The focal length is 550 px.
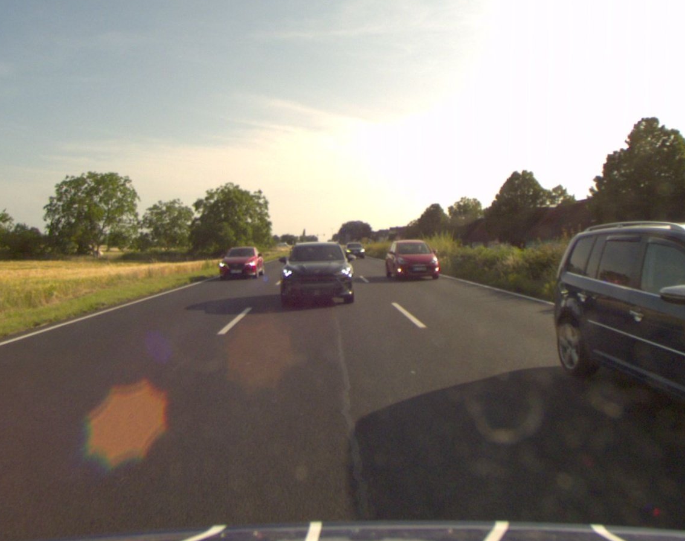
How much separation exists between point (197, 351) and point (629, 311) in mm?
6145

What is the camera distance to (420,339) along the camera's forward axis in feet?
30.9

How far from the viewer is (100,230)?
205 ft

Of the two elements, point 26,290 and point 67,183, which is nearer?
point 26,290

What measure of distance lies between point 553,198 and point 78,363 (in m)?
74.0

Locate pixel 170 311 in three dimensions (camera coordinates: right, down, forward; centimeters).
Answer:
(-448, 105, 1402)

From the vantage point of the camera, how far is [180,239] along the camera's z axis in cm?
7298

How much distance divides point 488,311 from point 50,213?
59.2 m

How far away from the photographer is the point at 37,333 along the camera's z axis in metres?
11.1

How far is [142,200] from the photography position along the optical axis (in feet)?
213

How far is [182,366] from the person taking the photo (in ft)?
25.2

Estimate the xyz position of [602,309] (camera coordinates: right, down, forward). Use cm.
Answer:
(253, 37, 553)

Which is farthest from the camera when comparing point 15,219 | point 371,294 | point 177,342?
point 15,219

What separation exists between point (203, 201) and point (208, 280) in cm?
4069

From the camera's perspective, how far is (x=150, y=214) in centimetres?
7472

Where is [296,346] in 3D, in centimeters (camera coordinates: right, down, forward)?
(-77, 122, 897)

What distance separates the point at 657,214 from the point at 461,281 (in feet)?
116

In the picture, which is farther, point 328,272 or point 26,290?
point 26,290

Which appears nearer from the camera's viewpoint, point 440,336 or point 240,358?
point 240,358

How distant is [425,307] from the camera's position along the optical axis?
1393 centimetres

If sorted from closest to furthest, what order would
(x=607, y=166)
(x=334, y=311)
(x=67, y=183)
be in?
1. (x=334, y=311)
2. (x=607, y=166)
3. (x=67, y=183)

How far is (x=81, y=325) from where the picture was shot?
12.1 metres

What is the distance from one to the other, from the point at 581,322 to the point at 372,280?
17.3 meters
